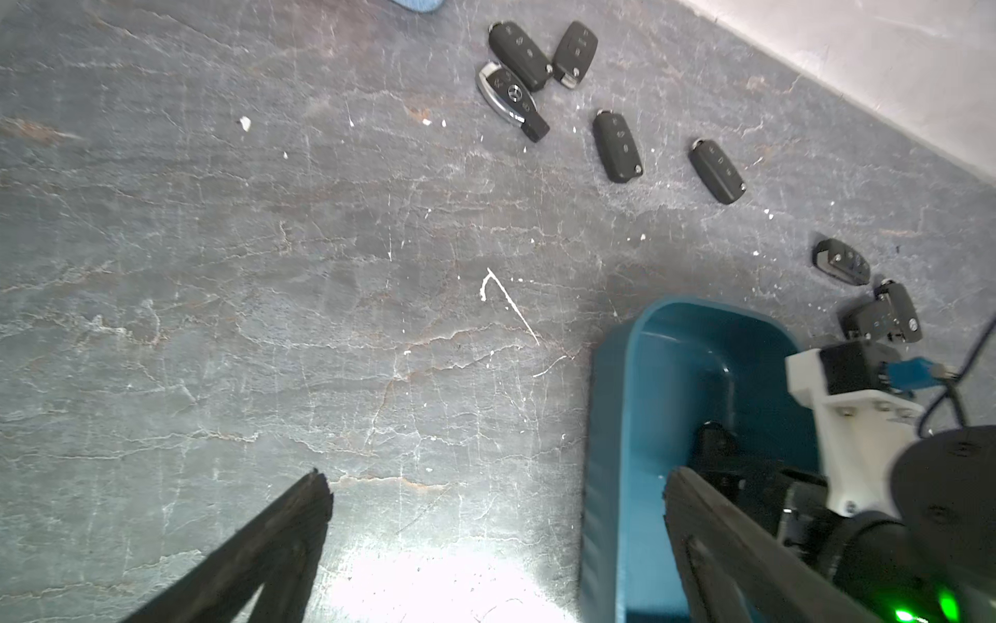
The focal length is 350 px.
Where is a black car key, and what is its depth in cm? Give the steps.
Pixel: (714, 167)
Edges: (695, 141), (736, 199)
Span in pixels = sqrt((736 - 695)^2 + (199 - 141)^2) = 71 px
Real span: about 6.8 cm
Distance = focal length * real span / span in pixels = 350 * 6.8 / 71 = 33.5 cm
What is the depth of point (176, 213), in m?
0.231
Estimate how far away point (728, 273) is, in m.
0.348
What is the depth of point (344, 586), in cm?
21.4
